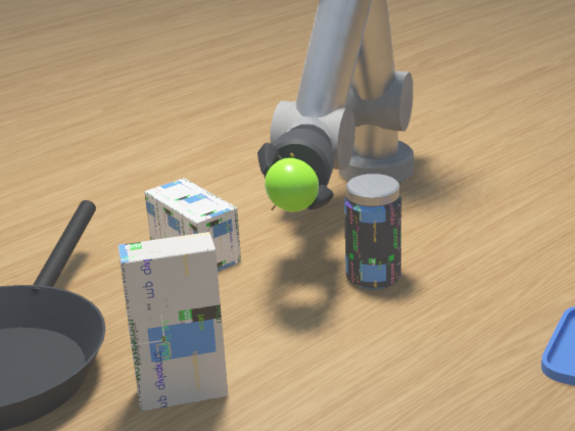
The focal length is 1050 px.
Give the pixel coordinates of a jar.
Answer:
(373, 231)

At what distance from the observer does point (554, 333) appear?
1145 mm

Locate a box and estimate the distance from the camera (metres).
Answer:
(175,320), 1.039 metres

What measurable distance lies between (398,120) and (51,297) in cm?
55.2

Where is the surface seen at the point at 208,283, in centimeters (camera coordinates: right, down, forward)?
(-7.6, 6.6, 103.0)

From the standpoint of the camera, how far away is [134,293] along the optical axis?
3.335 ft

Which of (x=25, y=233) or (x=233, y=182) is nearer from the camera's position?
(x=25, y=233)

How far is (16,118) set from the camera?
6.036ft

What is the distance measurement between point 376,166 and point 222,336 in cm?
52.9

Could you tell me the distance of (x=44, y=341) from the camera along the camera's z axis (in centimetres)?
119.6

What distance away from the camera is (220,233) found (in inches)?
51.54

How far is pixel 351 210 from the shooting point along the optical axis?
1.230m

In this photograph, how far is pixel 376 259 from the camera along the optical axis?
1245mm

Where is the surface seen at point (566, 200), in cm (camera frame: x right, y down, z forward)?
(39.1, -2.1, 146.2)

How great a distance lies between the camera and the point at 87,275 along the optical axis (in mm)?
1336

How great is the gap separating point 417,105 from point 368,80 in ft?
1.242

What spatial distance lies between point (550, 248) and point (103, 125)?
81.7 centimetres

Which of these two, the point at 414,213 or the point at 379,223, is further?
the point at 414,213
